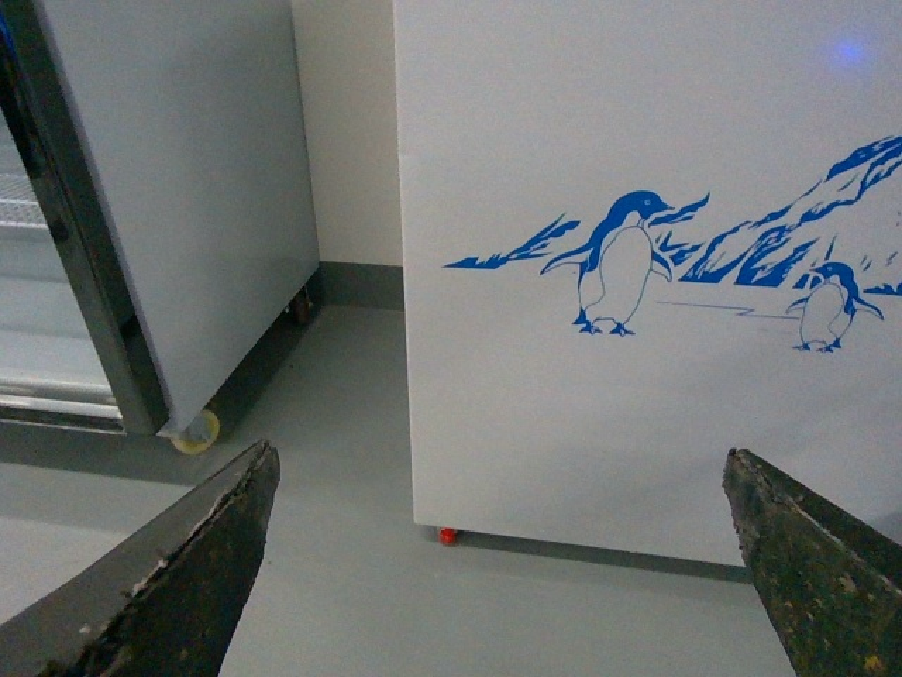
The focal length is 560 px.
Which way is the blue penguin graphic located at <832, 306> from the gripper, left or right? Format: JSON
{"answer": "right"}
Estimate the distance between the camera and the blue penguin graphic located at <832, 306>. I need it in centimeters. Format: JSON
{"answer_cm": 44}
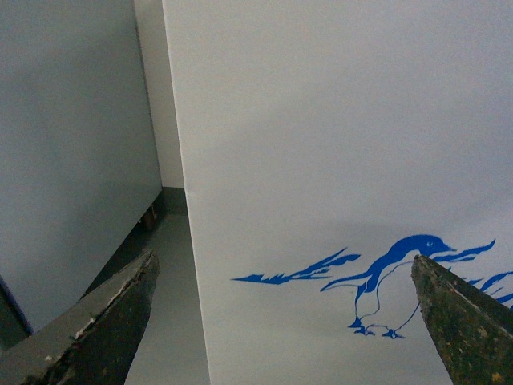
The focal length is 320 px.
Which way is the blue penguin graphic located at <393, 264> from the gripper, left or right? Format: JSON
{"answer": "right"}
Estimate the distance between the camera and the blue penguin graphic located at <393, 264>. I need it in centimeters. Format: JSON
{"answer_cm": 27}
